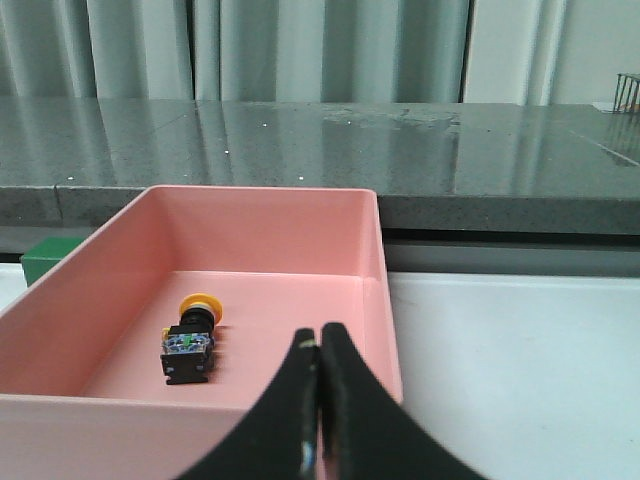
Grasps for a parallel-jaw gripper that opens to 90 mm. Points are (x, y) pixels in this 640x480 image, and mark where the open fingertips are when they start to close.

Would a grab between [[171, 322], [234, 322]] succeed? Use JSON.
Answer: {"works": true}

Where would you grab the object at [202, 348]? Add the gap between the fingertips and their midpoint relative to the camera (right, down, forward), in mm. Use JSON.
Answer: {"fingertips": [[157, 347], [227, 347]], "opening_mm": 59, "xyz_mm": [-105, 101, 417]}

